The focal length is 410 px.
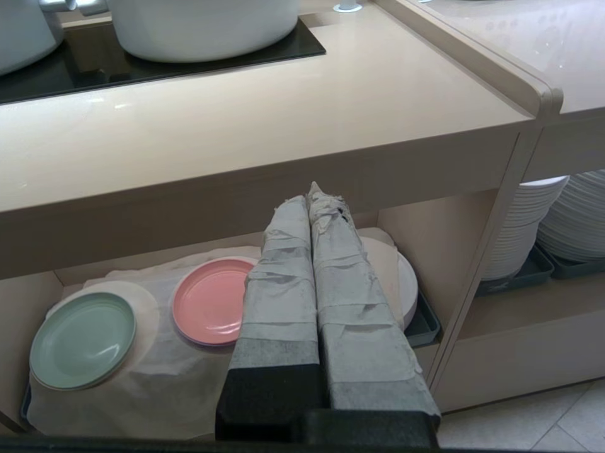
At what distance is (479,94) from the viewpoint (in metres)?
0.514

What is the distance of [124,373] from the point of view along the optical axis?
0.690 meters

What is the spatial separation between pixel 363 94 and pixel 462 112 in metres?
0.122

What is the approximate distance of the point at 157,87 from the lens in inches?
22.58

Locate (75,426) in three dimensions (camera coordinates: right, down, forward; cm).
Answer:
(-40.0, 35.2, 67.9)

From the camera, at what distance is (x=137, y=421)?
69.4 cm

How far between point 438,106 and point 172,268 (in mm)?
662

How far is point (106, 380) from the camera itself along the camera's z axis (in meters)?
0.680

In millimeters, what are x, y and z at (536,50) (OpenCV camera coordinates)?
(345, -262, 620)

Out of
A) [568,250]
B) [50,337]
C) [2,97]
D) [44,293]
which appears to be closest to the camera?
[2,97]

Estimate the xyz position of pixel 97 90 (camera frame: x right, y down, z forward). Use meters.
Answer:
(-0.303, -0.202, 0.578)

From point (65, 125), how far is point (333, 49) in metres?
0.411

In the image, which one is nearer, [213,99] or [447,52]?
[213,99]

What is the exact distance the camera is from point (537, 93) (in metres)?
0.461

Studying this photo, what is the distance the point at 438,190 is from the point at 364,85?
0.170 m

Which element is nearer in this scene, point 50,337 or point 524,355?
point 50,337

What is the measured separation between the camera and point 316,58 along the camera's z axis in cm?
62.0

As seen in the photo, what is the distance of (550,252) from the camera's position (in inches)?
37.44

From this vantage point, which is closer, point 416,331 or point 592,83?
point 592,83

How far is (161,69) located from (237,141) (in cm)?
26.7

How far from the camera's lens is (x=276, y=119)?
1.594ft

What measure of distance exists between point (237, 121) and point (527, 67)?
35.8 centimetres

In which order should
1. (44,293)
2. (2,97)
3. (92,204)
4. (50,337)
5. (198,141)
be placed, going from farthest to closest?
1. (44,293)
2. (50,337)
3. (2,97)
4. (198,141)
5. (92,204)
